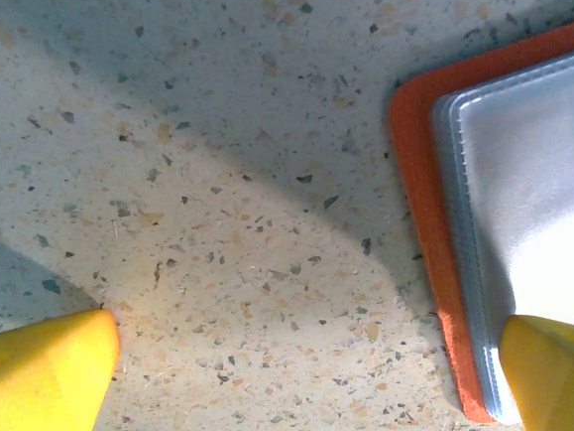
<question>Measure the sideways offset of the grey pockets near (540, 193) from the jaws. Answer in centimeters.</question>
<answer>Right 4.9 centimetres</answer>
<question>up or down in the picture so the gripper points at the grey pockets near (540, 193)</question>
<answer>Up</answer>
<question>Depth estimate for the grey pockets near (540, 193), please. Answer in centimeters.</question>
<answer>8.0 centimetres</answer>
